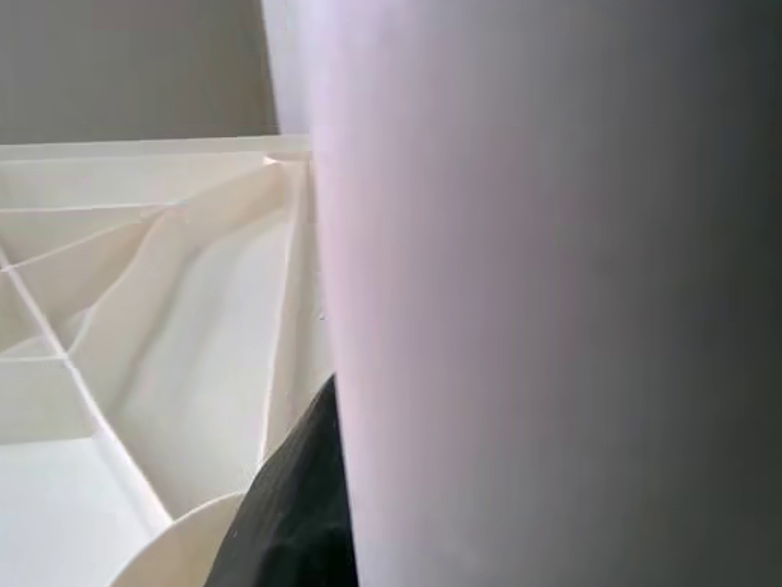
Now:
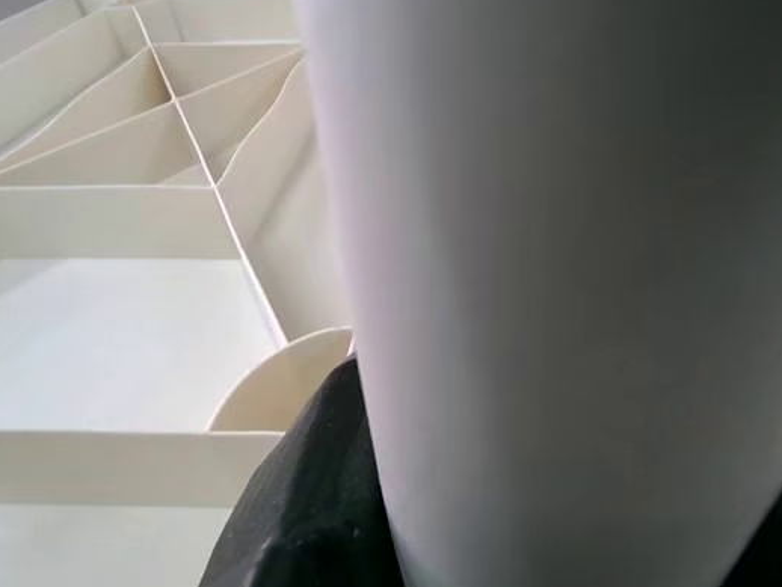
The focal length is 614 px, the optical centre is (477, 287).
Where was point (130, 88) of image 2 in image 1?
out of view
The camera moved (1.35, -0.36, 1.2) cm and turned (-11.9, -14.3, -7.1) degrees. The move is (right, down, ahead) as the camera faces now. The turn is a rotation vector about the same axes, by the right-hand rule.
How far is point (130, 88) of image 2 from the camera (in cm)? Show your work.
In image 1: out of view, so can't triangulate
Depth by eye: about 32.5 cm
